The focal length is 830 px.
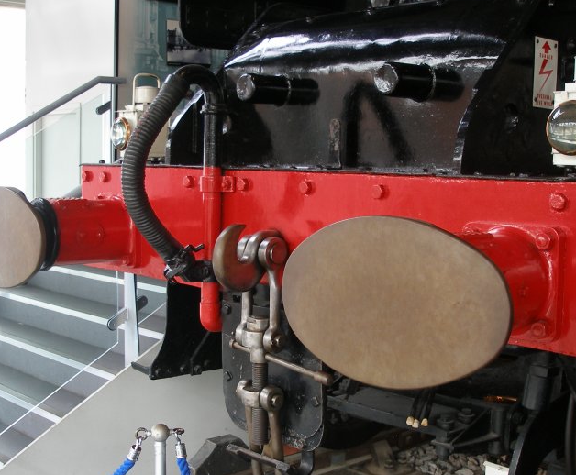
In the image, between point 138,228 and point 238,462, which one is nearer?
point 138,228

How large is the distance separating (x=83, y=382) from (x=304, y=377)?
1571 millimetres

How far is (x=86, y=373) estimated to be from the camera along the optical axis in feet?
11.9

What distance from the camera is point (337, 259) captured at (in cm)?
169

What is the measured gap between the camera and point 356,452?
3553 mm

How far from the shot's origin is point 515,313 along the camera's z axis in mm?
1668

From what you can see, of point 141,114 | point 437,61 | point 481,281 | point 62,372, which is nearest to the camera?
point 481,281

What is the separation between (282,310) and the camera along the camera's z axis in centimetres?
238

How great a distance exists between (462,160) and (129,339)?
2.15m

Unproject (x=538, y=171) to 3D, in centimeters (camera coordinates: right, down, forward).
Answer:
(68, -18, 224)

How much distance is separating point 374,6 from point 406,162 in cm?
98

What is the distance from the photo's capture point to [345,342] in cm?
168

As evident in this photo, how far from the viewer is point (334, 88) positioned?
2.49 m

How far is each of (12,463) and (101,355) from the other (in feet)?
1.96

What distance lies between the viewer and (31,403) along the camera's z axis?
3613mm

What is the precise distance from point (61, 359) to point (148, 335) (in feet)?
1.41

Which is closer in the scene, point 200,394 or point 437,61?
point 437,61

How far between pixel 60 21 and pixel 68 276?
6.84ft

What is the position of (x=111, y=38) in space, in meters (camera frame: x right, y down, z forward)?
(-0.98, -1.11, 4.72)

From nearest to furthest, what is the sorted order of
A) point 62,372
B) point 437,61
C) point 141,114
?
point 437,61 → point 141,114 → point 62,372

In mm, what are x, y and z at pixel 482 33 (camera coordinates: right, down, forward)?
(510, -534, 2179)

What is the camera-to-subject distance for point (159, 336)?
363 cm

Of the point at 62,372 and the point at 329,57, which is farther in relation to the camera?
the point at 62,372
